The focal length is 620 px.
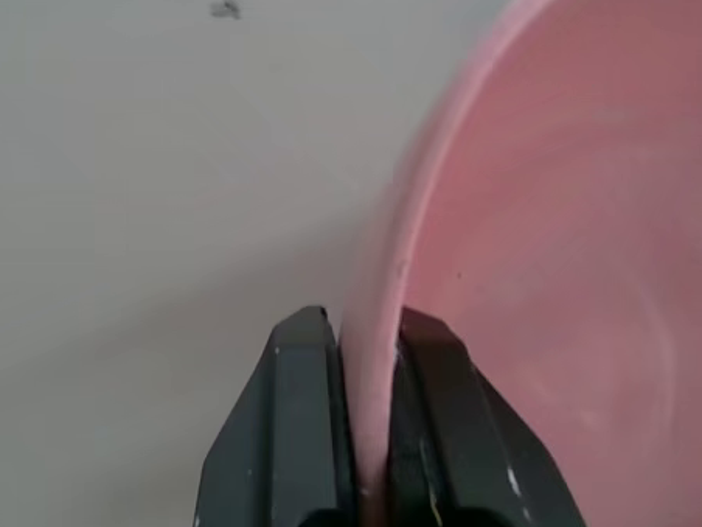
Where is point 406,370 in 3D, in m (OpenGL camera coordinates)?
(0.006, -0.012, -0.073)

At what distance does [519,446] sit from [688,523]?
10.3 centimetres

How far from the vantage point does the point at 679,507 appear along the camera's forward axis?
144mm

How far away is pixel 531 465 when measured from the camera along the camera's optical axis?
6.6cm

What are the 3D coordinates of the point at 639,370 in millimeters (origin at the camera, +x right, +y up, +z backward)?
(62, -23, -140)

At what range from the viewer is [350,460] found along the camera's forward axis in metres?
0.066

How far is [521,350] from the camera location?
13.2 cm

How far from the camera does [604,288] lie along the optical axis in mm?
137

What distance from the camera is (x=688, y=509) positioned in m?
0.145

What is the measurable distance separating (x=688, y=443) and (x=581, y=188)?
0.064 meters

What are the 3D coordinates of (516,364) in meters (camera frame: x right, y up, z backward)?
(0.034, -0.021, -0.131)

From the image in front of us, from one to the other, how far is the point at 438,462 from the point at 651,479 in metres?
0.103

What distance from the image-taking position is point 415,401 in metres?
0.068

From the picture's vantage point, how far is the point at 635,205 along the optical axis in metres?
0.137

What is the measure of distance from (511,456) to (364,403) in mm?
16

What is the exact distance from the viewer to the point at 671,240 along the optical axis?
0.466ft
